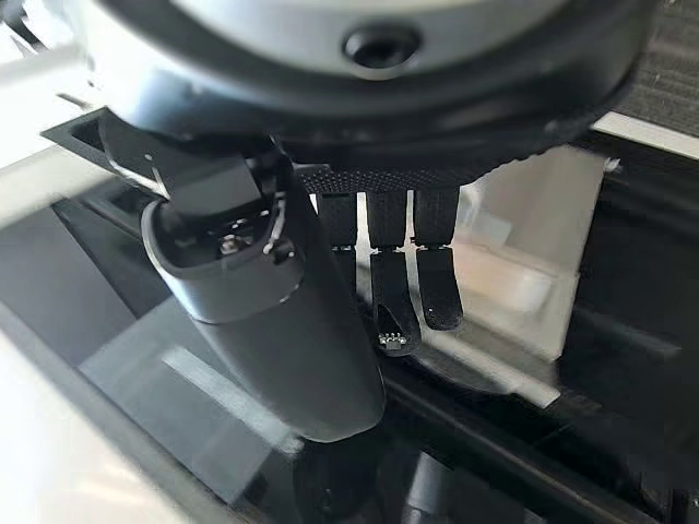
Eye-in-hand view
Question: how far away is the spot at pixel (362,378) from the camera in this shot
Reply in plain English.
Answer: Estimated at 7.8 centimetres.

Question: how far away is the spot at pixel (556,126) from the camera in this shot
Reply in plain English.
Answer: Estimated at 5.1 centimetres.

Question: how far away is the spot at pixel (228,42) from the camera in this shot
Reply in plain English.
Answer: Estimated at 4.0 centimetres.

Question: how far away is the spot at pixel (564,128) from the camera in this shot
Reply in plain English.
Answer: Estimated at 5.2 centimetres.

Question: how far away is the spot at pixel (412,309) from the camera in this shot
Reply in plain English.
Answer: Estimated at 13.8 centimetres.

